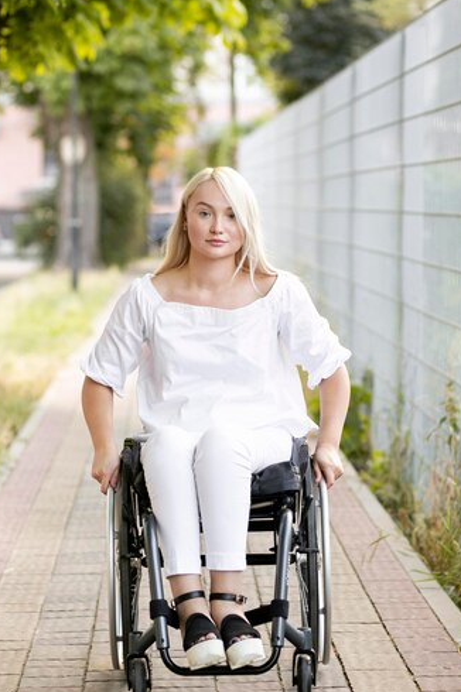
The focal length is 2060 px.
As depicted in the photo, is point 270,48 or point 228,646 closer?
point 228,646

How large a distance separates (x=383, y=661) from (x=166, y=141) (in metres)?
45.3

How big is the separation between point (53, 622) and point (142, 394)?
131 cm

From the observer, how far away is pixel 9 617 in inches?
284

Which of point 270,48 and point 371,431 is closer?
point 371,431

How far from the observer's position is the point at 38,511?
9710mm

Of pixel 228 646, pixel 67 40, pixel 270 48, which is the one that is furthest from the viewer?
pixel 270 48

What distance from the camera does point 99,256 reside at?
45.0 meters

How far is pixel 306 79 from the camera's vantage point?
57004 mm

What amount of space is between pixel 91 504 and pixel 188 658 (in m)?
4.41

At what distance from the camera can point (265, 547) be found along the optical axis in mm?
8957

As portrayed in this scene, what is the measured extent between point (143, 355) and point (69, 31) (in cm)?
709

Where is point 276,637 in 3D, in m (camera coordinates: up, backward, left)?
(-0.79, -5.58, -0.12)

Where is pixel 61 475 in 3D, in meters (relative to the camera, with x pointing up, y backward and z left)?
(-0.69, -11.06, 0.91)

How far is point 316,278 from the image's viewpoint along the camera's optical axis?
16.4 m

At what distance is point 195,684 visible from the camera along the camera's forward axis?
621 centimetres

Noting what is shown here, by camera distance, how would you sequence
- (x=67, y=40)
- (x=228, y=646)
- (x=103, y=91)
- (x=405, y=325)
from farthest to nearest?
(x=103, y=91)
(x=67, y=40)
(x=405, y=325)
(x=228, y=646)

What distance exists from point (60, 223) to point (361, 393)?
94.2 ft

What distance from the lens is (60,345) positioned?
67.5ft

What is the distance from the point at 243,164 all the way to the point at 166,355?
28.0 meters

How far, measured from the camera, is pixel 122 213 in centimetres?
4579

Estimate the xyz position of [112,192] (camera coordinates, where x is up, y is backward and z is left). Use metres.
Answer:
(3.41, -45.87, 2.62)

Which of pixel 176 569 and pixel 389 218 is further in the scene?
pixel 389 218
